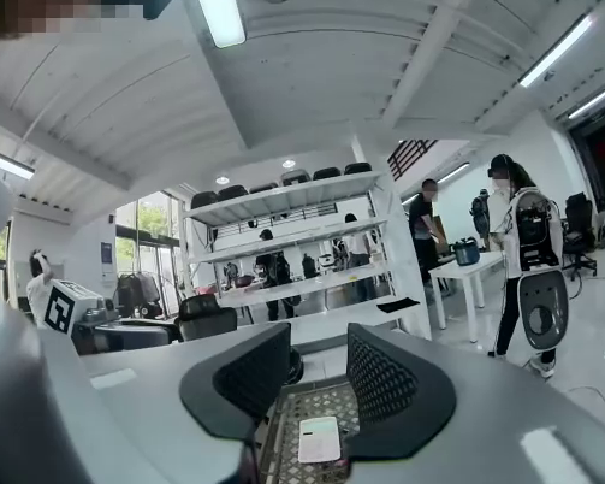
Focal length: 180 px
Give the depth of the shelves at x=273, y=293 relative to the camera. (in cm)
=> 143.8
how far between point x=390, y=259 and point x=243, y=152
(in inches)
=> 85.6
